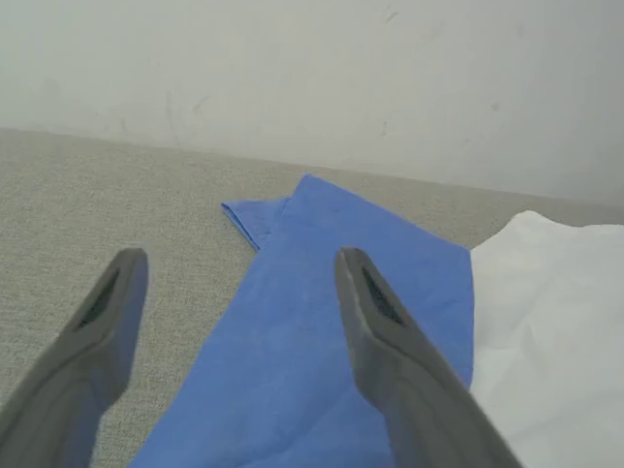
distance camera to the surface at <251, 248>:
304 millimetres
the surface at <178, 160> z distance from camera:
410 millimetres
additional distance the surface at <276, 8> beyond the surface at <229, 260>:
212 millimetres
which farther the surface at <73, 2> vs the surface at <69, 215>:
the surface at <73, 2>
